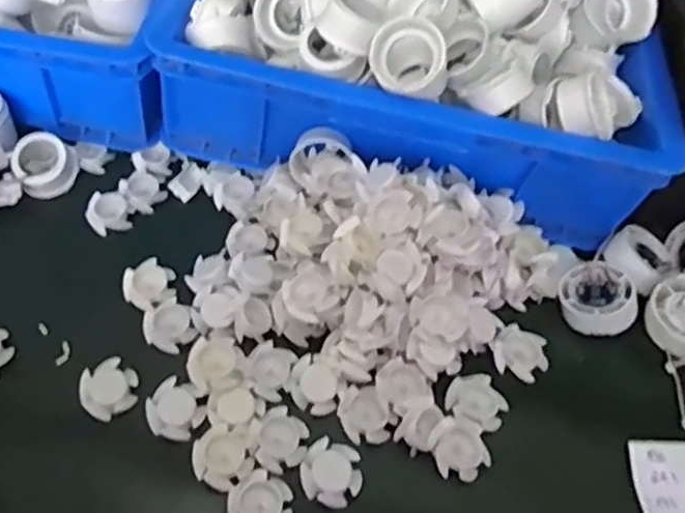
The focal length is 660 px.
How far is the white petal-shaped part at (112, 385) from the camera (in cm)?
47.8
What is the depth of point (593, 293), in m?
0.51
